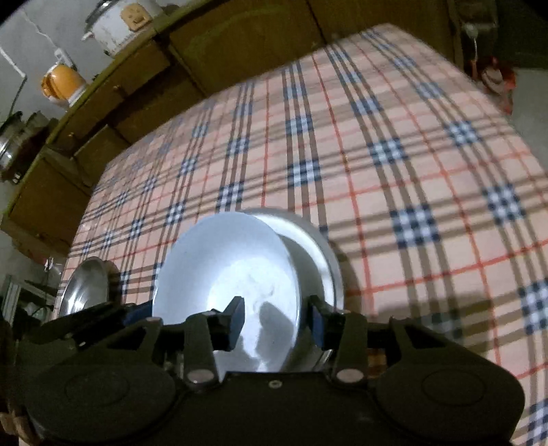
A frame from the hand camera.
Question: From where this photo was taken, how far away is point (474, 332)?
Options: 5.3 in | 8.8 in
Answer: 5.3 in

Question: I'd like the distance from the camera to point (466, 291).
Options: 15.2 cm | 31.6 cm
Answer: 15.2 cm

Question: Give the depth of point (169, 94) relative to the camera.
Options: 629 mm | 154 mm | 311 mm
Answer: 629 mm

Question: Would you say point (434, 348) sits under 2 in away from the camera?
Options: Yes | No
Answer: No

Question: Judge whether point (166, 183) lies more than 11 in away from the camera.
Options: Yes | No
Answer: Yes

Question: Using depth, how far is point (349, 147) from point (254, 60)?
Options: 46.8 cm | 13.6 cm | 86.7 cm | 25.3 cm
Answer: 46.8 cm

